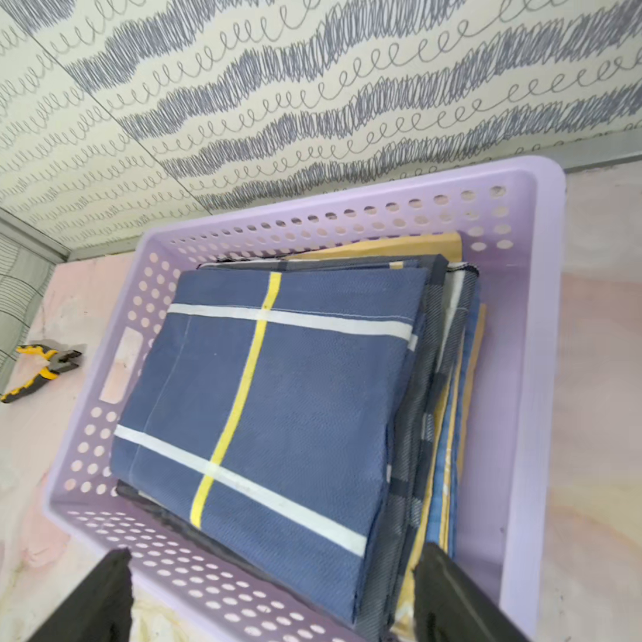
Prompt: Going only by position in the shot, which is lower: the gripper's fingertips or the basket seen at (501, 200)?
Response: the gripper's fingertips

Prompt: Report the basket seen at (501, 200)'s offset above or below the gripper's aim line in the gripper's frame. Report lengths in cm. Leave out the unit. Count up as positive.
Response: 5.7

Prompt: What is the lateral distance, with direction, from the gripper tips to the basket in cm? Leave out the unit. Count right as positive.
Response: 13.0

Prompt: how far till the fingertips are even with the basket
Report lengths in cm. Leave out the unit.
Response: 17.0

